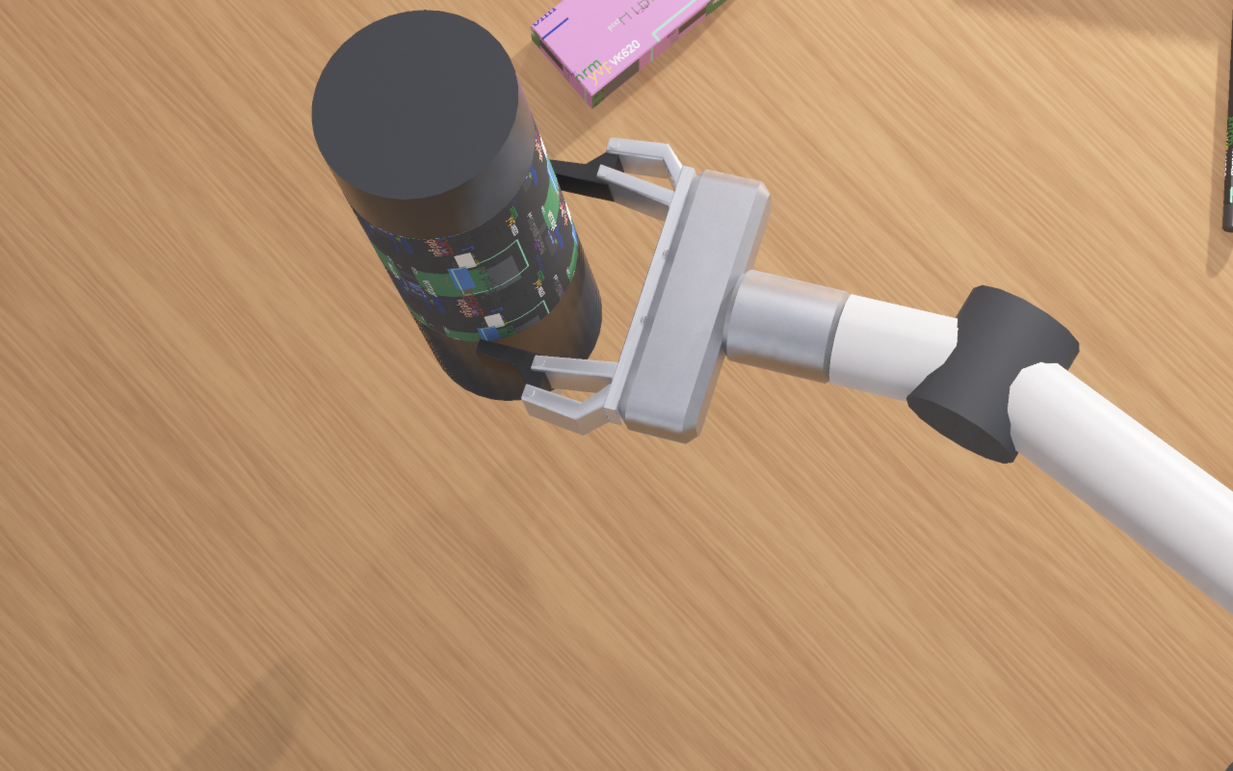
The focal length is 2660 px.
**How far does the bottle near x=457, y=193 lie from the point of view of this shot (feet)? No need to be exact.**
Roughly 4 feet from the viewpoint.

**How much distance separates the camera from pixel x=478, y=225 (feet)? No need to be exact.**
I'd say 4 feet.

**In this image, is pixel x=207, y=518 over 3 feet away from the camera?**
yes

